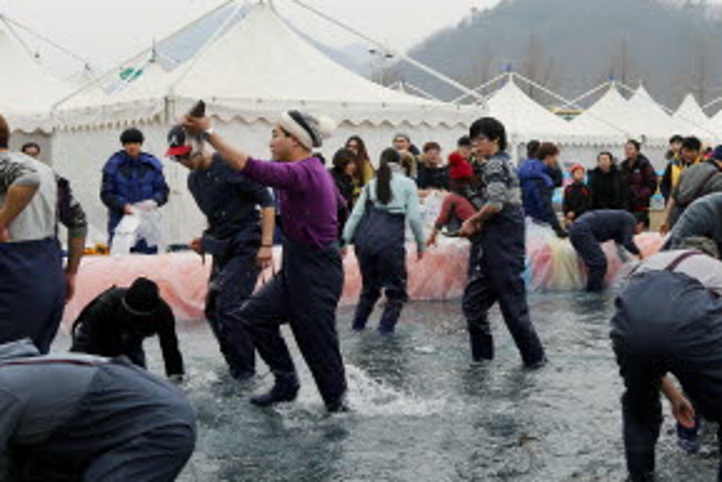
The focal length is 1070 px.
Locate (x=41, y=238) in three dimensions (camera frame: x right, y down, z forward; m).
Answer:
(-1.64, -0.02, 5.71)

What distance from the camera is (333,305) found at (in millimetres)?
6592

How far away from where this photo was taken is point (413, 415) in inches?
274

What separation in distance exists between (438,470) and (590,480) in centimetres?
81

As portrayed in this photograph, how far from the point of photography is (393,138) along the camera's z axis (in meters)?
16.9

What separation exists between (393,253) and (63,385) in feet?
20.6

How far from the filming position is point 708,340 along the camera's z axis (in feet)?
15.5

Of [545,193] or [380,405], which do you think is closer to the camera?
[380,405]

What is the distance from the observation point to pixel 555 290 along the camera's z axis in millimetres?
12937

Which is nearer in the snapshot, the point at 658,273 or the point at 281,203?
the point at 658,273

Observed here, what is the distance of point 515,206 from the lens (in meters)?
8.20

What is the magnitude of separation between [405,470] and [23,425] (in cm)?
264

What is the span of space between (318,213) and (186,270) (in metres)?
4.99

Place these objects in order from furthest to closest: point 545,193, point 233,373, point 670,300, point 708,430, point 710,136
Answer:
point 710,136 → point 545,193 → point 233,373 → point 708,430 → point 670,300

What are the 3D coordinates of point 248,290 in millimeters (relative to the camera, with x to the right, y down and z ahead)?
(-798, 354, 7816)

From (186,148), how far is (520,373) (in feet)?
11.5

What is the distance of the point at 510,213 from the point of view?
8134 millimetres

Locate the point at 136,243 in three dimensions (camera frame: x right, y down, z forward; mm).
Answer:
(-2674, 18, 13135)

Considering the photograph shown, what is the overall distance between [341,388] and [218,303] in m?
1.44

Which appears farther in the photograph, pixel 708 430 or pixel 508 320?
pixel 508 320

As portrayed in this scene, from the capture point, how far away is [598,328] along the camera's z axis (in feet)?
33.3

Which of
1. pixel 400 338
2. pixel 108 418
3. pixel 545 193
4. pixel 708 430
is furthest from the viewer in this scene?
pixel 545 193

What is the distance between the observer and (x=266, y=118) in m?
15.8
